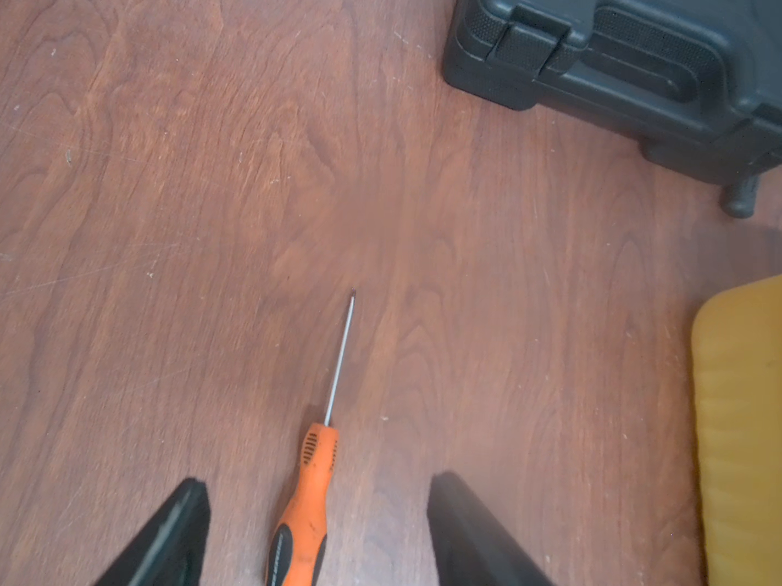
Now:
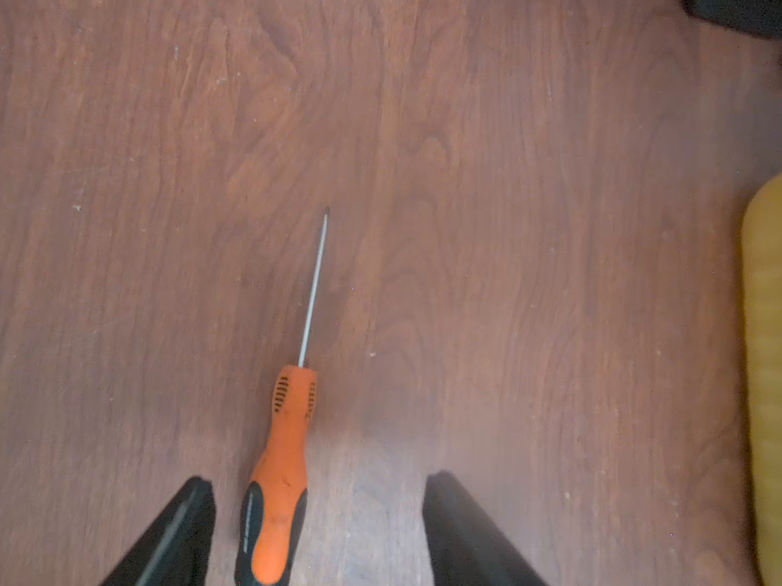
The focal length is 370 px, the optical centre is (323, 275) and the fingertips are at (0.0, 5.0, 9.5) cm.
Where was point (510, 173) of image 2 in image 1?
[503, 274]
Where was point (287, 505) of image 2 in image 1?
[312, 547]
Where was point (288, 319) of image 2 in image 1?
[316, 383]
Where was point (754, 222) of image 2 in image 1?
[700, 330]
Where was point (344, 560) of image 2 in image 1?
out of view
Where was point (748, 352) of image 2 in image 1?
[699, 442]
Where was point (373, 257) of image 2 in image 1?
[389, 335]
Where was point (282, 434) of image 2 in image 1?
[309, 483]
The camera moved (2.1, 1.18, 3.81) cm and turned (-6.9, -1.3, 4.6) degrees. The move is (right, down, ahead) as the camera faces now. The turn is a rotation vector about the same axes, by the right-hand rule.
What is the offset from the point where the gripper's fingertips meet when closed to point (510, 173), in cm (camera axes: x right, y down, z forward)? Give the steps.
Same point in image 1: (503, 274)
Lens distortion: small, but non-square pixels can throw off triangulation
Estimated depth ≈ 19.6 cm
Right of the camera ≈ 10.0 cm
Down from the camera ≈ -5.1 cm
Offset = (right, down, depth) - fingertips = (10.0, -5.1, 19.6) - (0.0, 5.0, 9.5) = (10.0, -10.1, 10.1) cm
Is that point where the fingertips would close? no
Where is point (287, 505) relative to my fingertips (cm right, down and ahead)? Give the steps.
Same point in image 1: (312, 547)
Lens distortion: small
Corrected for the turn = (312, 547) rotated by (6.9, 1.3, -4.6) degrees = (339, 483)
Parallax in x = 339 - 287 = 52 px
Pixels from centre = 339 - 323 = 16 px
Depth = (focal length × move right - pixels from centre × move ahead) / parallax = (370 × 2.1 - 16 × 3.81) / 52 = (777 - 60.96) / 52 = 716.04 / 52 = 13.8 cm
Right of the camera ≈ -1.3 cm
Down from the camera ≈ 8.0 cm
Offset = (right, down, depth) - fingertips = (-1.3, 8.0, 13.8) - (0.0, 5.0, 9.5) = (-1.3, 3.0, 4.3) cm
Is that point where the fingertips would close? no
